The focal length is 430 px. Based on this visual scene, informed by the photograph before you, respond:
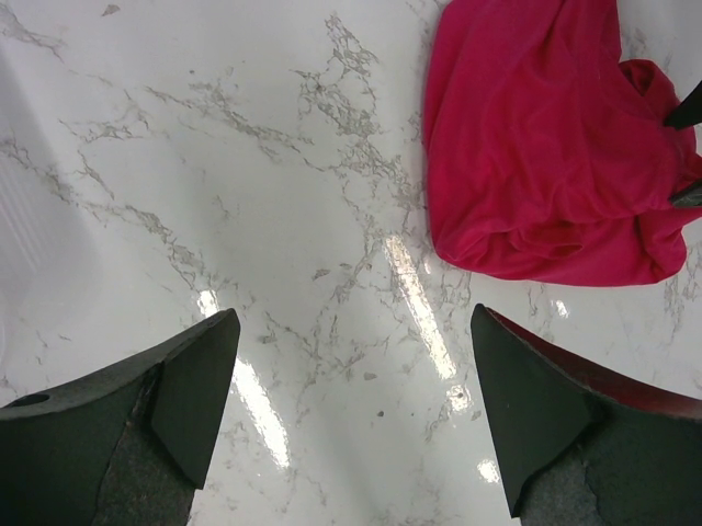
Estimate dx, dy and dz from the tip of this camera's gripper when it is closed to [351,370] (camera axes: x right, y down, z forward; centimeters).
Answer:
(-0.3, 6.5, 19.1)

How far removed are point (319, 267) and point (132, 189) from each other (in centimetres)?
14.2

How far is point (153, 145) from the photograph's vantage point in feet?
0.971

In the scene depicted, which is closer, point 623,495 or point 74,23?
point 623,495

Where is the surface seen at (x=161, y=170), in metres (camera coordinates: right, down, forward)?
(-0.136, -0.066, 0.298)

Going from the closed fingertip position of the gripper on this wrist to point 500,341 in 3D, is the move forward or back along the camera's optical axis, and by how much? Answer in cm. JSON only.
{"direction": "back", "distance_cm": 2.9}

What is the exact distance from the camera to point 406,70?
0.335 metres

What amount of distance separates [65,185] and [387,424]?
294 mm

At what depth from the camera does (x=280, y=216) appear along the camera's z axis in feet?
1.048

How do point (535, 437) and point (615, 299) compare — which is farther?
point (615, 299)

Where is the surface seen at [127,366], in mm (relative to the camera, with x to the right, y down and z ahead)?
(-51, 23, 94)

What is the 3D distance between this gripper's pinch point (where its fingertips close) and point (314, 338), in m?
0.189

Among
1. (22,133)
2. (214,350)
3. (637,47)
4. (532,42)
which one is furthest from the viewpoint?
(637,47)

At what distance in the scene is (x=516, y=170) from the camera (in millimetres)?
316

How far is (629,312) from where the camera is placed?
40.0 cm

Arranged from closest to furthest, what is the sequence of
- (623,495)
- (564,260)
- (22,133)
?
(623,495) → (22,133) → (564,260)

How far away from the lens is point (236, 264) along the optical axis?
1.031ft

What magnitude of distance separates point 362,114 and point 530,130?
0.413 feet

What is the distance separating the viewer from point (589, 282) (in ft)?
1.234

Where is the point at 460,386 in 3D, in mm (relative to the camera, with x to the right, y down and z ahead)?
(87, 103, 363)

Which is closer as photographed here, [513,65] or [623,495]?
[623,495]

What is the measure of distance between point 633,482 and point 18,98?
36.4 cm

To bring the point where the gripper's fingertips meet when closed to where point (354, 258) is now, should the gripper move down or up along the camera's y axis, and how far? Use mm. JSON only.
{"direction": "up", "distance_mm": 24}

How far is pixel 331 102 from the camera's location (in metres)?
0.323

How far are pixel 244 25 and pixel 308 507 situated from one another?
369 millimetres

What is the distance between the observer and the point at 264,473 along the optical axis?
329 mm

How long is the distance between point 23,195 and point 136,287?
0.092m
